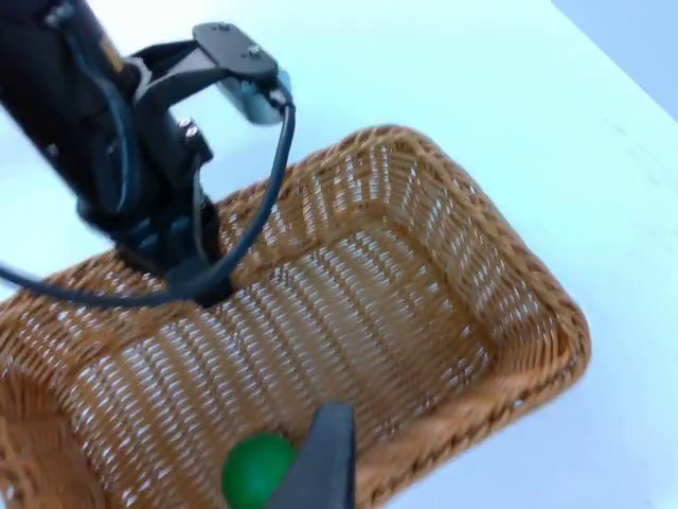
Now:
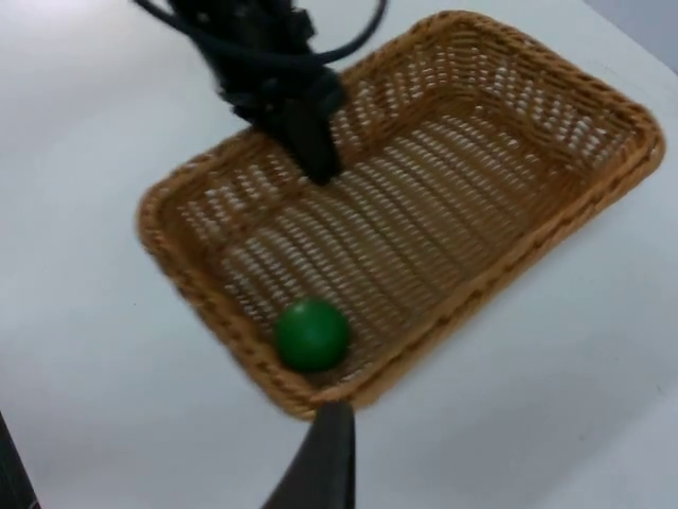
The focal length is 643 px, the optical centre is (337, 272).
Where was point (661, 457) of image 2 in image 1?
out of view
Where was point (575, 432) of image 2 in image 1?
out of view
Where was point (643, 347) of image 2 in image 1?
[643, 460]
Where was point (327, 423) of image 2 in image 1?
on the gripper
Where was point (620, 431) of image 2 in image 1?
out of view
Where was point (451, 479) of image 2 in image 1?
out of view
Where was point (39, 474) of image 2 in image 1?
out of view
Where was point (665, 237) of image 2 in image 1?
[675, 329]
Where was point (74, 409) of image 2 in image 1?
out of view
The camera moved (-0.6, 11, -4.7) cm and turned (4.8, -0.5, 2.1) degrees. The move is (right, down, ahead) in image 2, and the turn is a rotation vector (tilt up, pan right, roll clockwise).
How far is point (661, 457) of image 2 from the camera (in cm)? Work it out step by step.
Same point in image 1: out of view, so can't triangulate
Depth ~ 46.7 cm
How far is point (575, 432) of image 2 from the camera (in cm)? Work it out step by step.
Same point in image 1: out of view, so can't triangulate
Depth ~ 47.4 cm
